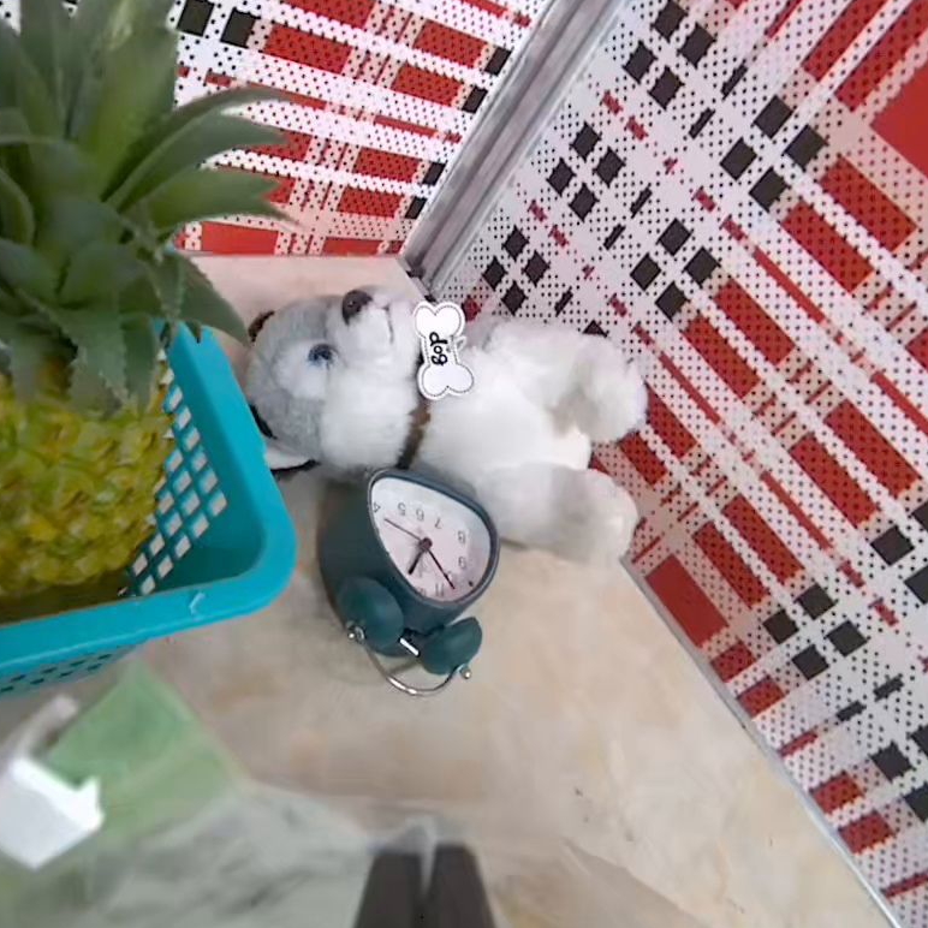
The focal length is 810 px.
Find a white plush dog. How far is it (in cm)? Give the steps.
Position in the image: (337, 364)
Endpoints: (251, 348), (590, 449)
Apparent size = √((590 - 251)² + (449 - 348)²) = 354 px
Real size ≈ 20.7 cm
Depth = focal length × real size / apparent size = 810 × 20.7 / 354 = 47.4 cm
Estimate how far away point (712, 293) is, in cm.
61.8
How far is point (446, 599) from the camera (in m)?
0.422
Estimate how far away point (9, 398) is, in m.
0.231
